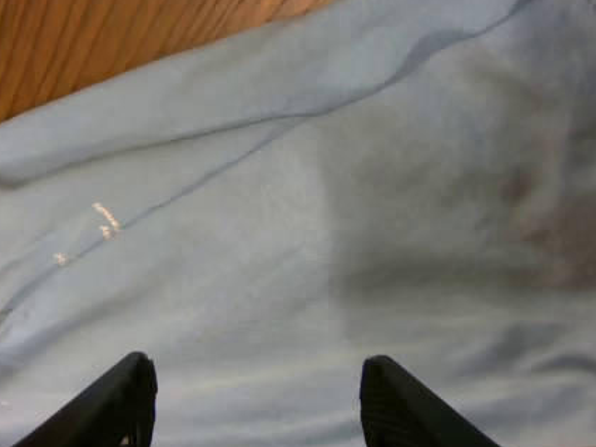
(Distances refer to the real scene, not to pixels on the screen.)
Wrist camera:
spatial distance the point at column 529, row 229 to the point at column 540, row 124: 3.9 cm
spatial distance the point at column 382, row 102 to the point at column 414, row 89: 1.2 cm
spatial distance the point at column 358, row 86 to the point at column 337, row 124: 1.7 cm
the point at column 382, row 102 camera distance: 17.8 cm
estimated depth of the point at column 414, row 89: 17.4 cm
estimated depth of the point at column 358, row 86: 17.9 cm
